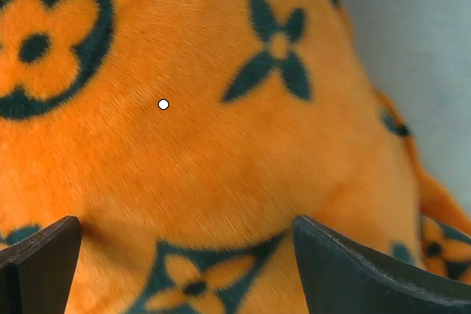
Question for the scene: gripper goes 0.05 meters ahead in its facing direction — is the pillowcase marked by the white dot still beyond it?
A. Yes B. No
B
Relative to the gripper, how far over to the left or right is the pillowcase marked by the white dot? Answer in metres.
Left 0.009 meters
